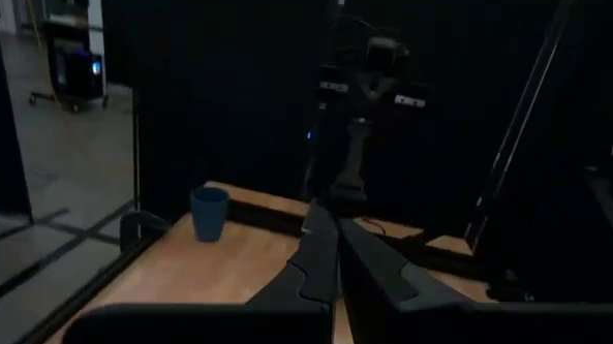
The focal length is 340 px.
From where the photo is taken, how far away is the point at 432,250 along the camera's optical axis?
77.7 cm

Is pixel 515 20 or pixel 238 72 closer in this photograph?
pixel 515 20

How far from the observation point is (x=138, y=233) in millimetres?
690

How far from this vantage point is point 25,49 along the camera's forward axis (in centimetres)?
414.7

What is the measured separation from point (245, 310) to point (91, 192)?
2619 millimetres

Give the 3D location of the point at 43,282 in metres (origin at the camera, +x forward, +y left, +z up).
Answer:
(1.485, 1.186, -0.500)

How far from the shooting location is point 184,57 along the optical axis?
1059 mm

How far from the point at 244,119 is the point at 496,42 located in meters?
0.76

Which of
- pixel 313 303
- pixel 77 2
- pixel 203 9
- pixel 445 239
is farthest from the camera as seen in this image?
pixel 77 2

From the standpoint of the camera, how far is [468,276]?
28.92 inches

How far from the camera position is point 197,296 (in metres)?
0.56

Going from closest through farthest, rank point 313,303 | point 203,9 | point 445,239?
point 313,303 < point 445,239 < point 203,9

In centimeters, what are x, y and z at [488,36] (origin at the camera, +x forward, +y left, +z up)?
(88.0, -47.9, 35.6)

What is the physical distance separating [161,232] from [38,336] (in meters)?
0.28

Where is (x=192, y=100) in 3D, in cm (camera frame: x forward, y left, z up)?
(110.5, 37.6, 23.5)

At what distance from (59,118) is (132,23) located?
302.7 cm

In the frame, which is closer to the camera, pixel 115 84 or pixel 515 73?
pixel 515 73

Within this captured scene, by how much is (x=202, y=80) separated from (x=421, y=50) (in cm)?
67.1

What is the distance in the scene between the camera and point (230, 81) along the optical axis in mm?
1069

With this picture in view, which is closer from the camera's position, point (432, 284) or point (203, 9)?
point (432, 284)

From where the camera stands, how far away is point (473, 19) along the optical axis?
0.87m

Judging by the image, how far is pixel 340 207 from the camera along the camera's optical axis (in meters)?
0.72

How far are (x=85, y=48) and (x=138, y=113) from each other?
2997mm
